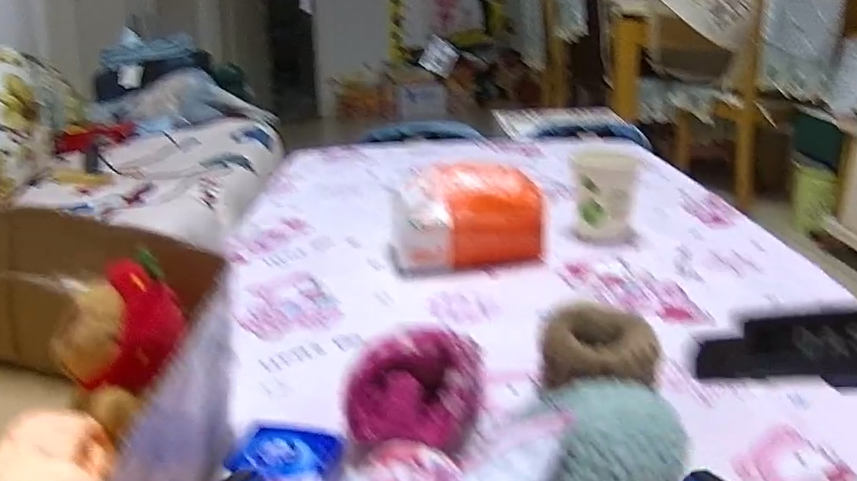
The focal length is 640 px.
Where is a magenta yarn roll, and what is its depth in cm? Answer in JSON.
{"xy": [414, 387], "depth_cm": 30.0}
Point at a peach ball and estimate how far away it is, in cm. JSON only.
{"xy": [49, 472], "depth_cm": 18.0}
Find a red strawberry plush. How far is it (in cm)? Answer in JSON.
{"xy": [134, 319], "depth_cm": 23.4}
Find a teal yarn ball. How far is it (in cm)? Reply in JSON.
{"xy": [609, 463], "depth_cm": 24.4}
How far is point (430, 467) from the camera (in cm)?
24.9
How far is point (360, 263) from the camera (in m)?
0.54
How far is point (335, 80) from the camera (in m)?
3.92
